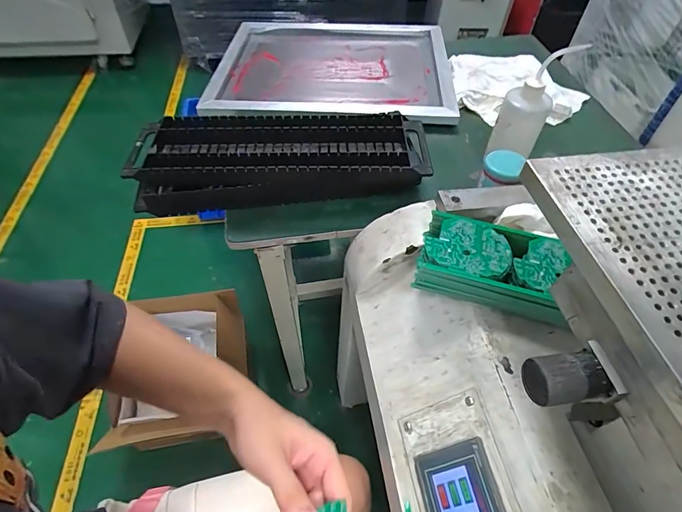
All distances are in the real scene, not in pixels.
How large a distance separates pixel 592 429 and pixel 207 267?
137.4cm

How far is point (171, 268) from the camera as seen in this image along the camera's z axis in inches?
63.81

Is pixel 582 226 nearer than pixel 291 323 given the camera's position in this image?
Yes

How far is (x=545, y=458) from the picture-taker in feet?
1.27

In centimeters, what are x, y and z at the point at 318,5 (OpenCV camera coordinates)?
(-13.1, -143.1, 229.7)

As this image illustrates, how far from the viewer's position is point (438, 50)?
1002mm

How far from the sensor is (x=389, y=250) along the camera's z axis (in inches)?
22.88

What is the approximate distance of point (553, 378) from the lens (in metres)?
0.28

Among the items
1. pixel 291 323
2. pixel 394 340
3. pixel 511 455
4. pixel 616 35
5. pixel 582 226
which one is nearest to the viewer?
pixel 582 226

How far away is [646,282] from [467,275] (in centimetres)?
19.1

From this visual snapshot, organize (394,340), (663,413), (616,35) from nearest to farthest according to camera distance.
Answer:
(663,413)
(394,340)
(616,35)

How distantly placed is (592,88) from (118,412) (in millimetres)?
1761

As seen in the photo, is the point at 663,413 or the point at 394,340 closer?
the point at 663,413

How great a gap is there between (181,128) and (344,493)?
0.59 metres

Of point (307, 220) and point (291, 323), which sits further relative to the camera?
point (291, 323)

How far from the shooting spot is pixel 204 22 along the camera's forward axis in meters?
2.40

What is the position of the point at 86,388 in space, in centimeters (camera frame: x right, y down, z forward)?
(-24.2, 12.5, 38.1)

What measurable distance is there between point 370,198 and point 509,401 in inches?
15.19

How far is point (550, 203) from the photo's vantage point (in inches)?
13.34

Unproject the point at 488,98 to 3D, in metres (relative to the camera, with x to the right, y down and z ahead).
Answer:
(0.309, -0.331, 0.843)

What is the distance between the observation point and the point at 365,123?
662 millimetres

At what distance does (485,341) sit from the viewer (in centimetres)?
46.4

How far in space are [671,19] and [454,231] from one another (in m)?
1.25
